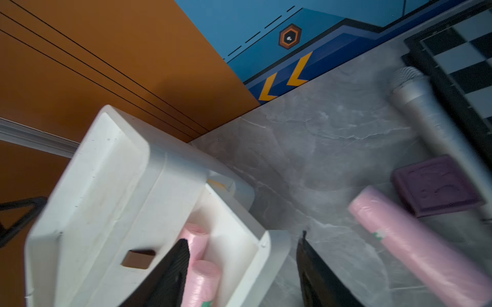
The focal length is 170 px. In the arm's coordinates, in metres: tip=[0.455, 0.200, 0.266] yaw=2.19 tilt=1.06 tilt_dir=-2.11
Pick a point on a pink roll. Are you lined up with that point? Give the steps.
Pink roll: pixel (444, 270)
Going straight down, the gripper lands at: (331, 246)
Error right in the picture ~ 0.113 m
Error up in the picture ~ -0.018 m
Picture right, in the arm's axes = (cos(yaw), sin(yaw)) = (cos(2.19), sin(2.19)) = (-0.580, 0.814)
Picture up, in the arm's axes = (-sin(yaw), cos(yaw)) = (-0.814, -0.580)
Move = error right * picture right + error up * picture up = 0.113 * (-0.580, 0.814) + (-0.018) * (-0.814, -0.580) = (-0.051, 0.102) m
Goal = tip + move = (0.455, 0.200) + (-0.051, 0.102) = (0.404, 0.302) m
Length of the move = sqrt((-0.051)**2 + 0.102**2) = 0.114 m
Lined up (within 0.02 m)? 0.114 >= 0.02, so no
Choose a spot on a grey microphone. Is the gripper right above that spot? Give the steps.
Grey microphone: pixel (412, 97)
Going straight down, the gripper lands at: (331, 246)
Error right in the picture ~ 0.155 m
Error up in the picture ~ 0.185 m
Picture right, in the arm's axes = (cos(yaw), sin(yaw)) = (cos(2.19), sin(2.19)) = (-0.580, 0.814)
Picture up, in the arm's axes = (-sin(yaw), cos(yaw)) = (-0.814, -0.580)
Move = error right * picture right + error up * picture up = 0.155 * (-0.580, 0.814) + 0.185 * (-0.814, -0.580) = (-0.240, 0.019) m
Goal = tip + move = (0.455, 0.200) + (-0.240, 0.019) = (0.215, 0.219) m
Length of the move = sqrt((-0.240)**2 + 0.019**2) = 0.241 m
Lined up (within 0.02 m)? 0.241 >= 0.02, so no
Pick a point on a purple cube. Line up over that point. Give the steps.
Purple cube: pixel (434, 188)
Going straight down, the gripper lands at: (331, 246)
Error right in the picture ~ 0.132 m
Error up in the picture ~ 0.059 m
Picture right, in the arm's axes = (cos(yaw), sin(yaw)) = (cos(2.19), sin(2.19)) = (-0.580, 0.814)
Picture up, in the arm's axes = (-sin(yaw), cos(yaw)) = (-0.814, -0.580)
Move = error right * picture right + error up * picture up = 0.132 * (-0.580, 0.814) + 0.059 * (-0.814, -0.580) = (-0.125, 0.073) m
Goal = tip + move = (0.455, 0.200) + (-0.125, 0.073) = (0.330, 0.273) m
Length of the move = sqrt((-0.125)**2 + 0.073**2) = 0.145 m
Lined up to begin with (within 0.02 m)? 0.145 >= 0.02, so no
